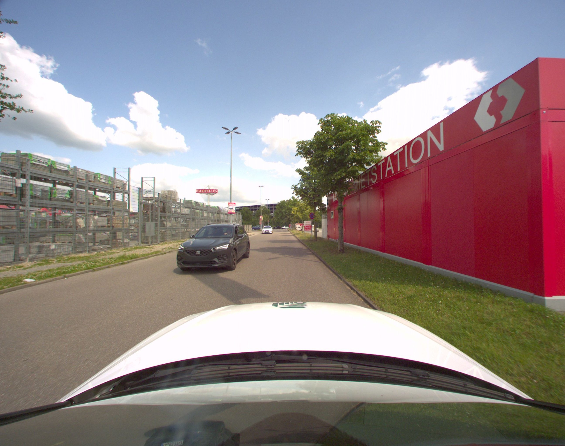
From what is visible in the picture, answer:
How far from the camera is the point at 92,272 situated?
764 cm

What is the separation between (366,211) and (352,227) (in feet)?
6.49

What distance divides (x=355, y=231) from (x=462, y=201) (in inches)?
255

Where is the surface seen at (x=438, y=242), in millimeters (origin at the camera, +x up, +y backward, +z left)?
(-489, -5059, -3649)

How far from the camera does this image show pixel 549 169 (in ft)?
10.3

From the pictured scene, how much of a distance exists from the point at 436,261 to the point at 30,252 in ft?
47.0

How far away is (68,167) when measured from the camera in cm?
1062

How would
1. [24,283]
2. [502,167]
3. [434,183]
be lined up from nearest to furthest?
[502,167] → [434,183] → [24,283]

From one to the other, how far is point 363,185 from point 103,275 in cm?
1053

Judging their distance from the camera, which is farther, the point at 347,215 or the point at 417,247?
the point at 347,215

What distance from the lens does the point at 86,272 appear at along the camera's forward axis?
24.4ft

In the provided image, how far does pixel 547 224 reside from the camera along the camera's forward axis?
3.14 metres

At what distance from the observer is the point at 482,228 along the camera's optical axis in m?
3.94

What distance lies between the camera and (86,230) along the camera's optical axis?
10928 millimetres

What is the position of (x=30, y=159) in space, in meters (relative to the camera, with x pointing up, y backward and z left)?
(2.61, -8.98, 10.86)

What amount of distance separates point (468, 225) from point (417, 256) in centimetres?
184

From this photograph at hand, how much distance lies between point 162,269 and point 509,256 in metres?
9.37

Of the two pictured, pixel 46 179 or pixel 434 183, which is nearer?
pixel 434 183

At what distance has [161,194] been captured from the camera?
17551mm

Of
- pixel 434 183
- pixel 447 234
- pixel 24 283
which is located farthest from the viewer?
pixel 24 283

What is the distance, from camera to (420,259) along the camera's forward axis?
5754mm

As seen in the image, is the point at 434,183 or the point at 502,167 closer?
the point at 502,167

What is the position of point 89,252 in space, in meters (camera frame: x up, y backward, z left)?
(-1.66, -11.34, 10.55)
